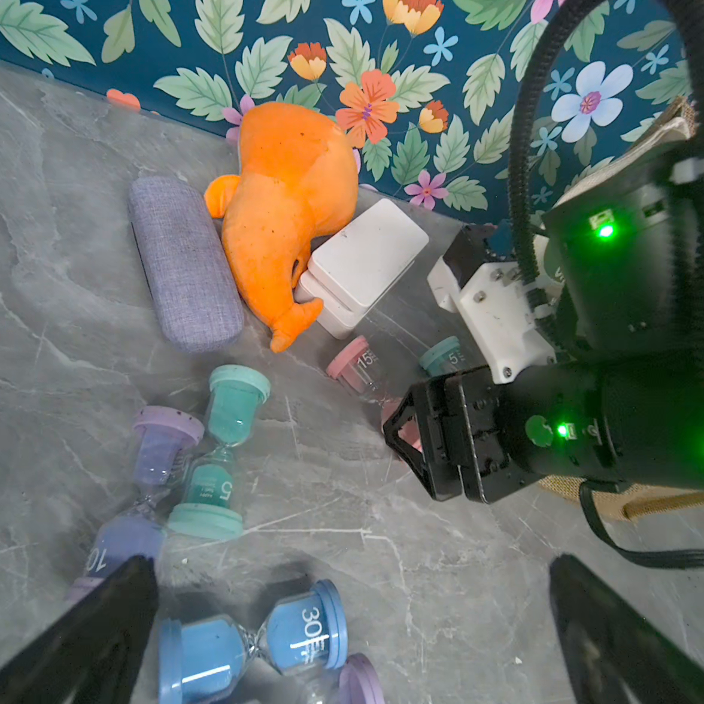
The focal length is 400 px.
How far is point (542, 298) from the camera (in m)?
0.19
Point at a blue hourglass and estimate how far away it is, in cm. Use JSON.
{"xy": [252, 639], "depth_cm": 22.8}
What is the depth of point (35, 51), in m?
0.38
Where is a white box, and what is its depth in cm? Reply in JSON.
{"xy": [364, 260], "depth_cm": 36.4}
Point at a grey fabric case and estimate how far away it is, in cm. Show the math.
Position in the image: (184, 266)
Edges: (145, 274), (223, 248)
Span in pixels = √((223 − 145)² + (274 − 248)²) = 82 px
Real span ≈ 6.0 cm
Distance = focal length × real span ÷ span in pixels = 400 × 6.0 ÷ 82 = 29.3 cm
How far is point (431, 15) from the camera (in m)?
0.39
